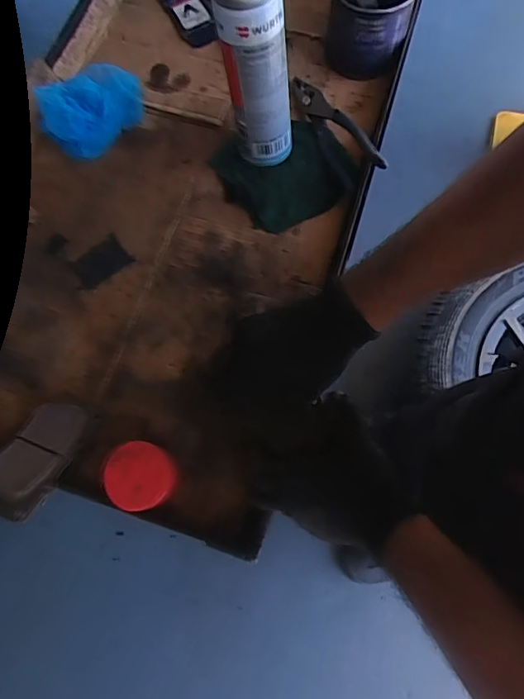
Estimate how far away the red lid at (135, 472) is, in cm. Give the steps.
Edge pixels: (101, 476), (177, 476)
Actual span ~ 7.2 cm
Span in pixels = 177 - 101 = 76 px
Focal length ~ 480 px
Depth = focal length * actual span / span in pixels = 480 * 7.2 / 76 = 45.5 cm
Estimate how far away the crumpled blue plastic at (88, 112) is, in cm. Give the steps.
Edge pixels: (37, 112), (144, 112)
Actual span ~ 13.6 cm
Span in pixels = 144 - 37 = 107 px
Depth = focal length * actual span / span in pixels = 480 * 13.6 / 107 = 61.0 cm
